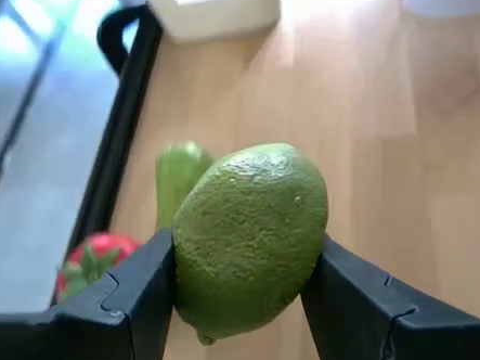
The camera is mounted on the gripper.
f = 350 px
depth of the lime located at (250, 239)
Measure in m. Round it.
0.08 m.
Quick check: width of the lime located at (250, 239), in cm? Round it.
4 cm.
